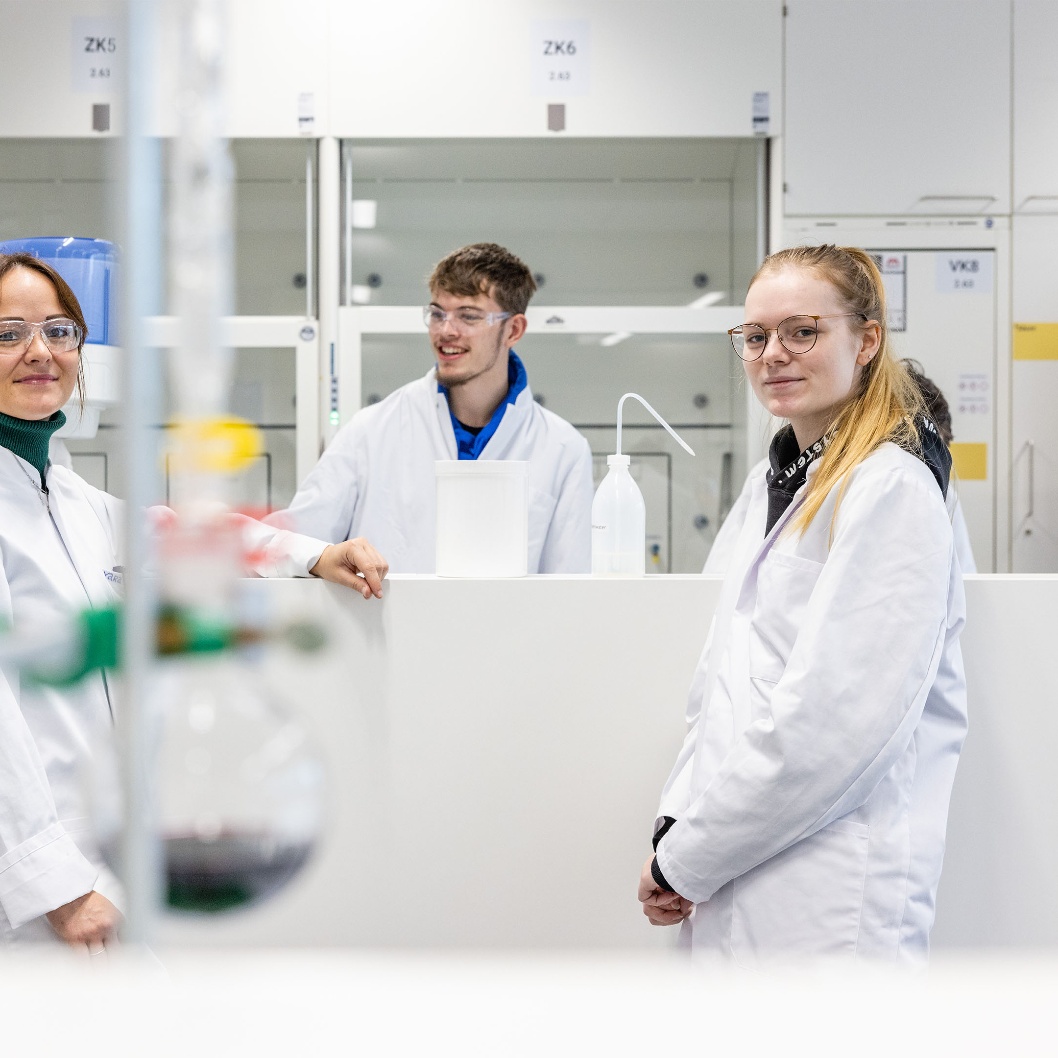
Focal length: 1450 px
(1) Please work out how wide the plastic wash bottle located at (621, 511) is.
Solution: The plastic wash bottle located at (621, 511) is roughly 8 centimeters across.
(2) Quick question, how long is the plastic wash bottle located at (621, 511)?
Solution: Tip to tip, the plastic wash bottle located at (621, 511) measures about 27 centimeters.
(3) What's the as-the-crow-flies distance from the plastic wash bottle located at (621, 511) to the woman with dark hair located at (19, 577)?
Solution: The straight-line distance between the plastic wash bottle located at (621, 511) and the woman with dark hair located at (19, 577) is 86 centimeters.
